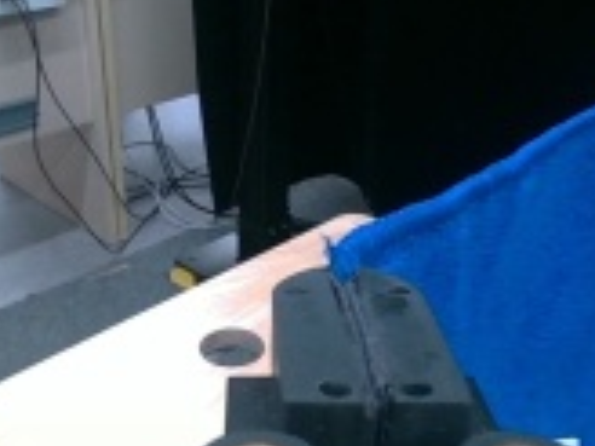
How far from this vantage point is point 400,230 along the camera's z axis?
0.536 ft

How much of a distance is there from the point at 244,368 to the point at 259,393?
1.592ft

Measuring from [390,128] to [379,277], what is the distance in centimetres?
160.5

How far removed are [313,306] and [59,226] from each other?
1950mm

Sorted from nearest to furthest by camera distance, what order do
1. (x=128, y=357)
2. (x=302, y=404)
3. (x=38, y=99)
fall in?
(x=302, y=404) < (x=128, y=357) < (x=38, y=99)

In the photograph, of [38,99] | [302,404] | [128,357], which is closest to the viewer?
[302,404]

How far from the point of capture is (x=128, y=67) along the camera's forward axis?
1775 millimetres

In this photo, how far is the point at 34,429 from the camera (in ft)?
1.647

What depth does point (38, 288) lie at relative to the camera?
1701 mm

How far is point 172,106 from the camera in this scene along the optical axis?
2.410 metres

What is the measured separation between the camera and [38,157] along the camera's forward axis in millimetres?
1884

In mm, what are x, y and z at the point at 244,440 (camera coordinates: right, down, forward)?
(-5, 21, 74)

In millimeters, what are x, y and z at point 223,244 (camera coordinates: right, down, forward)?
(-183, 55, 1910)

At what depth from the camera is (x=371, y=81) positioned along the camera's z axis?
1666 millimetres

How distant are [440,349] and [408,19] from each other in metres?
1.527

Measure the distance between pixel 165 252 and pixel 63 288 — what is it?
0.266 meters

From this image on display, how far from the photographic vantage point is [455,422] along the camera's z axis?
8.0 cm

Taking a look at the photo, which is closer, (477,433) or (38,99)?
(477,433)

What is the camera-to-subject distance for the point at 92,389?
54.0 cm

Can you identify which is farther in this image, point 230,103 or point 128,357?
point 230,103

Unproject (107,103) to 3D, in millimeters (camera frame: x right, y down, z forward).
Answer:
(-422, -261, 1742)

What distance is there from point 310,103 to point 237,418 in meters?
1.713
